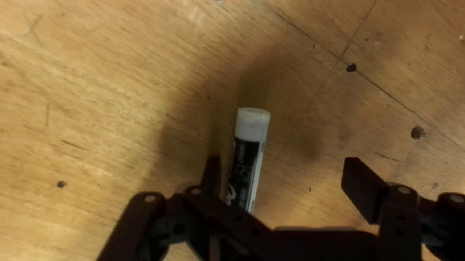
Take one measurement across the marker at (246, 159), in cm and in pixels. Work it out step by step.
Physical size: about 1.6 cm
Endpoints: (232, 157), (261, 162)
Size in pixels = sqrt((261 - 232)^2 + (162 - 157)^2) = 29 px
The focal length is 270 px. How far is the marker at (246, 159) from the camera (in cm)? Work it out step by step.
Depth = focal length * physical size / size in pixels = 270 * 1.6 / 29 = 14.9 cm
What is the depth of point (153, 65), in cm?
13.6
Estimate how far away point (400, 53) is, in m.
0.16
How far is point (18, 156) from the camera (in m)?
0.13
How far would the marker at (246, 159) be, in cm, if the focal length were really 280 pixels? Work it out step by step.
Depth = focal length * physical size / size in pixels = 280 * 1.6 / 29 = 15.4 cm
